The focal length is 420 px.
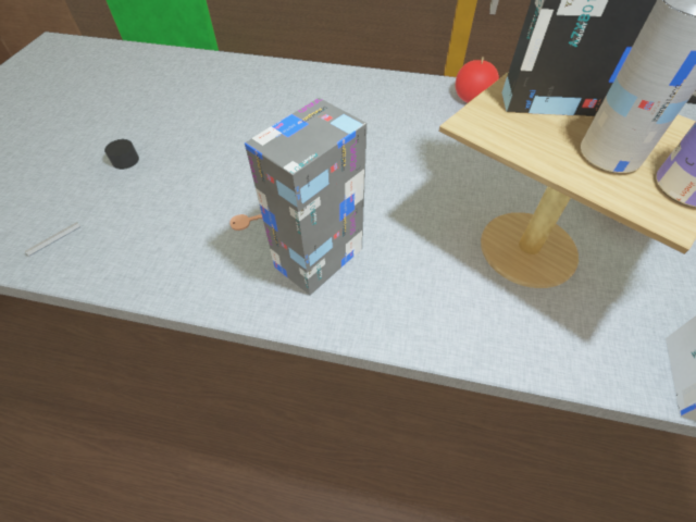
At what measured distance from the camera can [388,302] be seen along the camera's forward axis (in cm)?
50.5

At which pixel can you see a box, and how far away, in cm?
[311,190], 39.1 cm

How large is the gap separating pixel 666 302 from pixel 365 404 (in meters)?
0.841

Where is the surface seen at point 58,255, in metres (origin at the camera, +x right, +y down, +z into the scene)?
(-0.376, -0.008, 0.550)

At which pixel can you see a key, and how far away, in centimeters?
(241, 221), 57.9 centimeters

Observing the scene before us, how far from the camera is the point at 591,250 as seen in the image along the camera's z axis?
0.551 m

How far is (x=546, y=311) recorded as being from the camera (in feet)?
1.632

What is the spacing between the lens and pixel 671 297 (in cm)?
50.8

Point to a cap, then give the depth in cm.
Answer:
(122, 153), 63.0 cm

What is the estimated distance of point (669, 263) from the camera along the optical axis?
538 millimetres

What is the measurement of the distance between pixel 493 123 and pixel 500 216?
0.188m

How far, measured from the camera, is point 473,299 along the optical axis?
19.98 inches

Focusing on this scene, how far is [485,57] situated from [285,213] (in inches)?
91.62

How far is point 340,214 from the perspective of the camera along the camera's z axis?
45.8 cm

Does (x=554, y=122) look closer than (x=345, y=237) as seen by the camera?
Yes

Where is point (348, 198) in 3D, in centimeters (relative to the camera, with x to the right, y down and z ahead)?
(0.1, -6.7, 45.2)

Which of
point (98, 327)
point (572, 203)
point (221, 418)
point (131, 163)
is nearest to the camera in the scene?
point (572, 203)

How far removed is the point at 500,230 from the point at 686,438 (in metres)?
1.044

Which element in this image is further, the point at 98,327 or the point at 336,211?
the point at 98,327

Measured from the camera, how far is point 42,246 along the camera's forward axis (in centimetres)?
55.3
